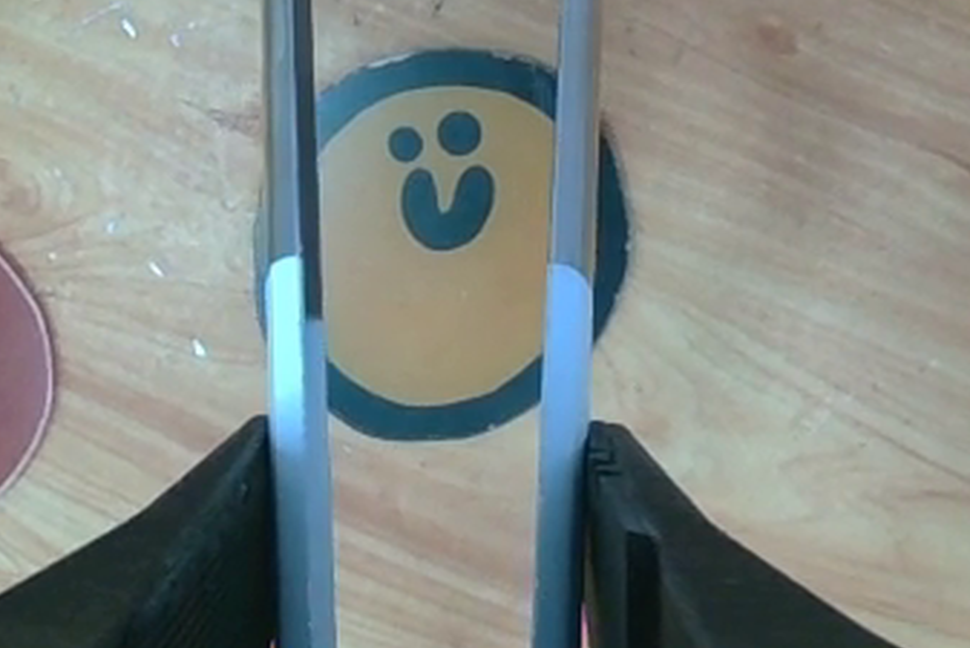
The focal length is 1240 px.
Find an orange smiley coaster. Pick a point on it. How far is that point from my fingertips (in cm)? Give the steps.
Where the fingertips would meet: pixel (439, 456), depth ~ 14.9 cm
Orange smiley coaster: pixel (436, 119), depth ~ 27.1 cm
Ahead = object depth - fingertip depth = 27.1 - 14.9 = 12.2 cm
Right of the fingertips ~ -0.6 cm
Down from the fingertips ~ -5.7 cm
Distance = sqrt(ahead**2 + right**2 + down**2) = sqrt(12.2**2 + (-0.6)**2 + (-5.7)**2) = 13.5 cm
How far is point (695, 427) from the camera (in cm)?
28.1
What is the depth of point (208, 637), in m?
0.098
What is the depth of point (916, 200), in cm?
26.3
